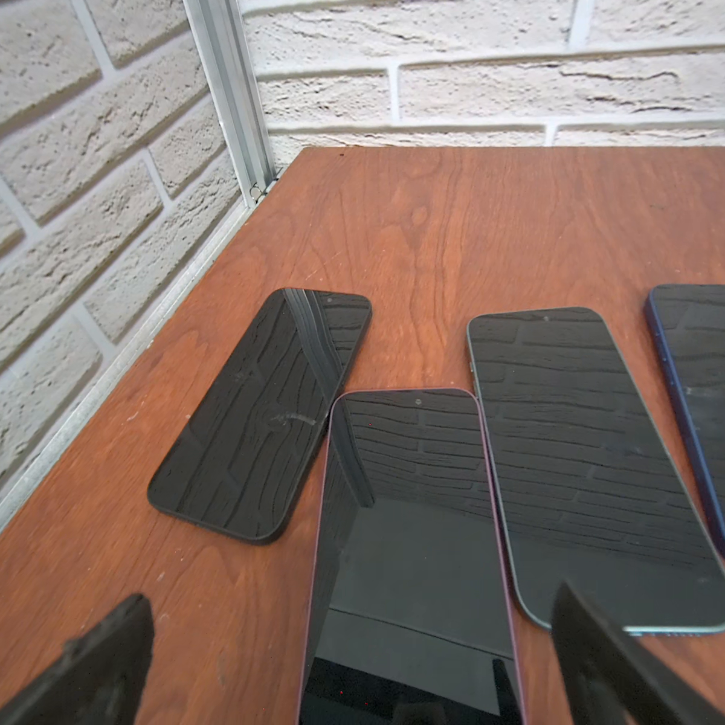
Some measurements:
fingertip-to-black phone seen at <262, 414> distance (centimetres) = 13.5
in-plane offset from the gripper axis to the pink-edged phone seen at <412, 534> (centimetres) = right: 2.3, down: 4.2
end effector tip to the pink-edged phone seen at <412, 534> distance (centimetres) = 7.5
